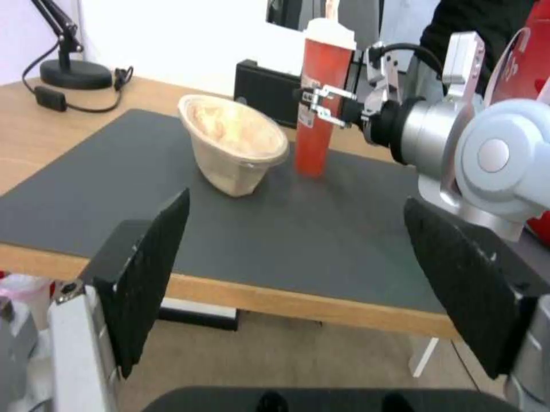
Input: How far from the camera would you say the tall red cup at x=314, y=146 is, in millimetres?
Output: About 486 millimetres.
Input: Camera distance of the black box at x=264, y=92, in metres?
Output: Roughly 0.700 metres.
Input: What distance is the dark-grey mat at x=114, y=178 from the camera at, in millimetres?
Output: 366 millimetres.
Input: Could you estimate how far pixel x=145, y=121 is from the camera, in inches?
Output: I'd estimate 21.2 inches.
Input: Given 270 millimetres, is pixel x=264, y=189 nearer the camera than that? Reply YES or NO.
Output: NO
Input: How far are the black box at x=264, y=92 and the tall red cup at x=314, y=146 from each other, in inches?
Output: Approximately 10.7 inches.
